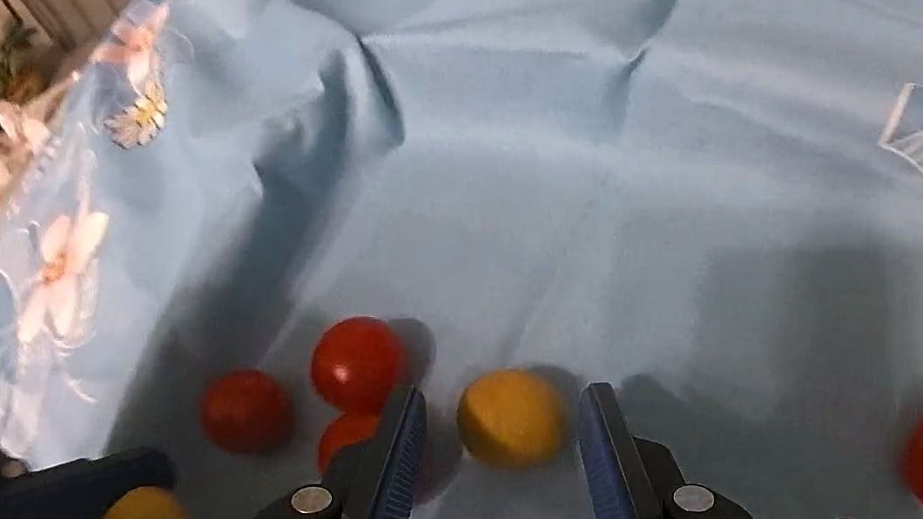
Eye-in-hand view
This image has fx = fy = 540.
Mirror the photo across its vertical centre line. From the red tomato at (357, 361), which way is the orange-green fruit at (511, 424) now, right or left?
left
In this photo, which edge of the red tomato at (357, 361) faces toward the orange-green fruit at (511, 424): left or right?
right
